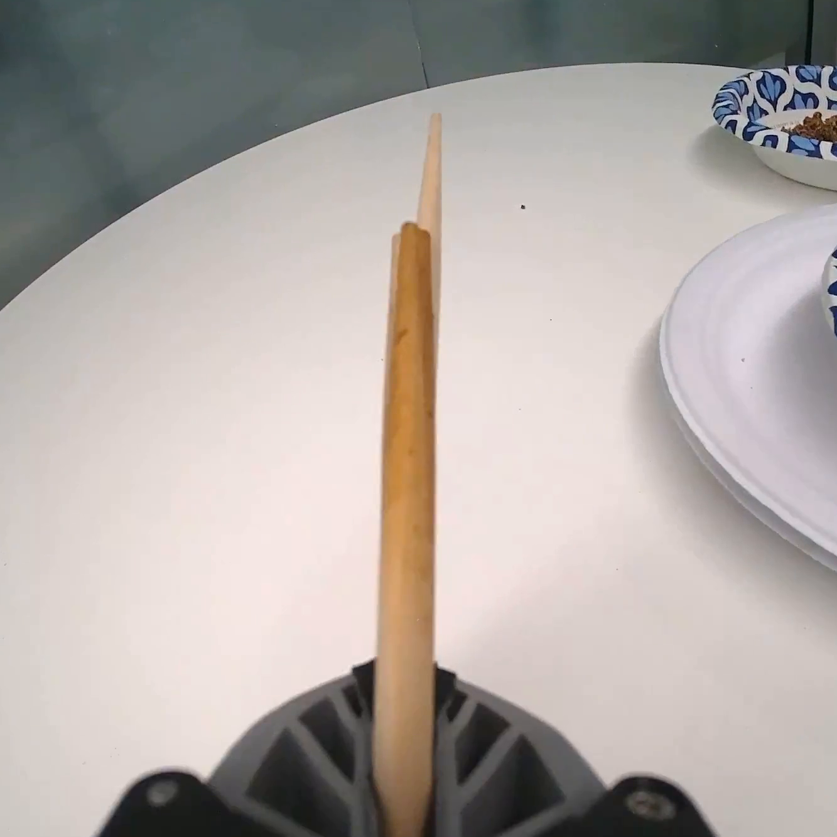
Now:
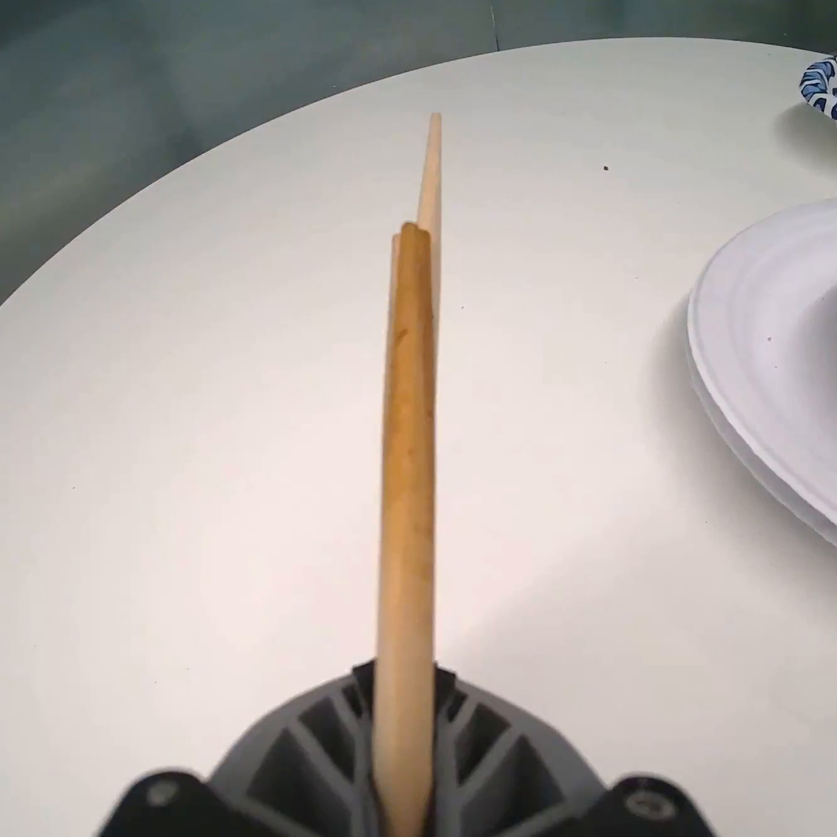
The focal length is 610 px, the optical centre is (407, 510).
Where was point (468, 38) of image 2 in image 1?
[401, 74]
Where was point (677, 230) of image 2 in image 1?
[596, 263]
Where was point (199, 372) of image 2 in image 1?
[142, 427]
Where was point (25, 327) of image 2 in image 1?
out of view
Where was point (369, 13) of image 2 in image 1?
[302, 55]
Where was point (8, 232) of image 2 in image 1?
out of view
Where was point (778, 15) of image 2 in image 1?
[708, 28]
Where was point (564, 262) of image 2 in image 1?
[489, 302]
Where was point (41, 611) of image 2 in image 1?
out of view
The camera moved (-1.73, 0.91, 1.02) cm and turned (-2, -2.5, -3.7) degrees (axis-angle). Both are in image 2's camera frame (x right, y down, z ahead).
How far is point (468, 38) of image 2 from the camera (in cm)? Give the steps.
In image 1: (401, 74)
Lens distortion: too large to triangulate
Depth by eye ~ 77.7 cm
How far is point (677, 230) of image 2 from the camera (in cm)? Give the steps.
In image 1: (596, 263)
Lens distortion: too large to triangulate
Depth by eye ~ 33.4 cm
